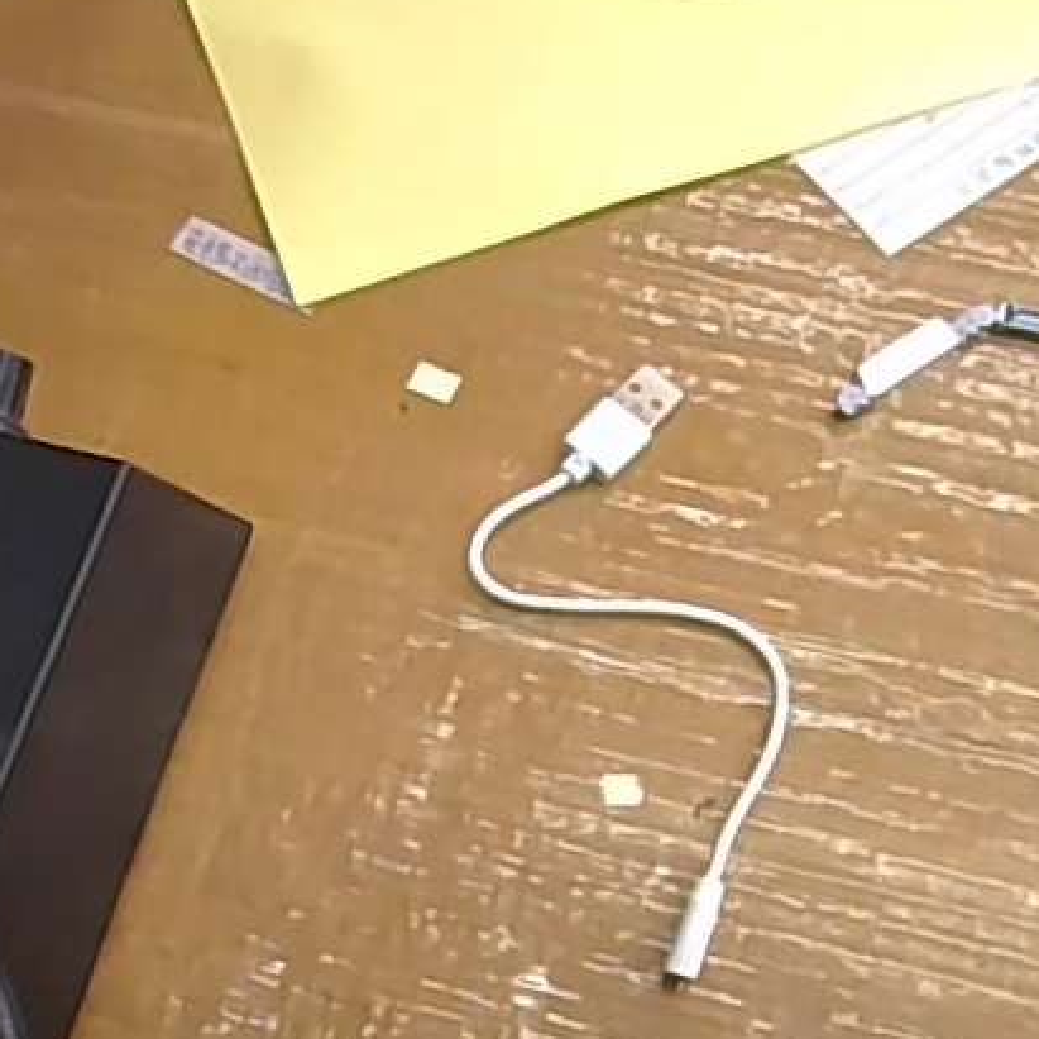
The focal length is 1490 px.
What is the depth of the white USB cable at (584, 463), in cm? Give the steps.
Edges: (477, 524), (698, 978)
Actual span ≈ 10.1 cm
Apparent span = sqrt((698 - 477)^2 + (978 - 524)^2) = 505 px
Distance = focal length * actual span / apparent span = 1490 * 10.1 / 505 = 29.8 cm
